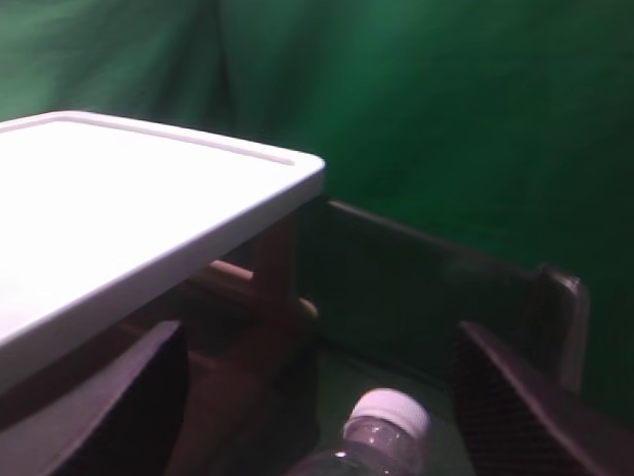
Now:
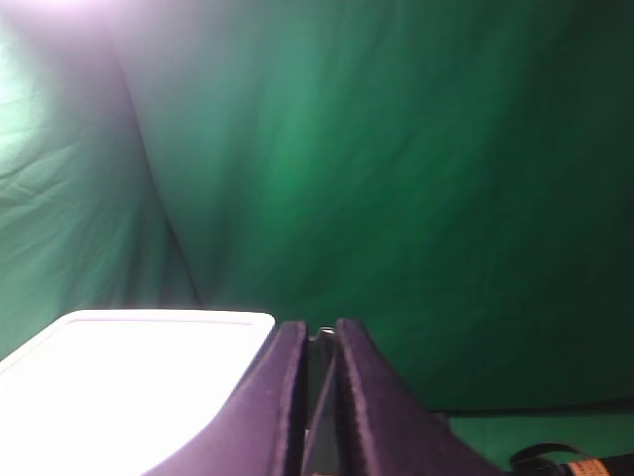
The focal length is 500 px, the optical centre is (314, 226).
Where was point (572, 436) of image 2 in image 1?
out of view
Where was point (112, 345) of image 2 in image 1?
[92, 147]
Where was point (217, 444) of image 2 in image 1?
on the gripper
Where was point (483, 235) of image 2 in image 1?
out of view
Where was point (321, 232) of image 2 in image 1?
[419, 108]
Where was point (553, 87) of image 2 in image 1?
out of view
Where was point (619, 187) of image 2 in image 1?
out of view
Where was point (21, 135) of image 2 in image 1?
out of view
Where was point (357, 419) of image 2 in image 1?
on the gripper
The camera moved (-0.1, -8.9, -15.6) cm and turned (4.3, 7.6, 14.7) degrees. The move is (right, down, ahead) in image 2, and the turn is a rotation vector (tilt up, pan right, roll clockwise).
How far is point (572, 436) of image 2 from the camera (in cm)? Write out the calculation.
Same point in image 1: out of view, so can't triangulate
Depth ≈ 60.2 cm
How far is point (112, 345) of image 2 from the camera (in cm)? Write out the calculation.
Same point in image 1: (92, 147)
Lens distortion: small
Corrected for the turn = (92, 147) rotated by (-4.3, -7.6, -14.7) degrees = (0, 252)
Disparity in x = 0 - 112 = -112 px
Pixels from centre = 0 - 314 = -314 px
Depth = (focal length · move right - pixels from centre · move ahead) / disparity = (500 · (-0.1) - (-314) · (-15.6)) / (-112) = (-50 - 4898.4) / (-112) = -4948.4 / (-112) = 44.2 cm
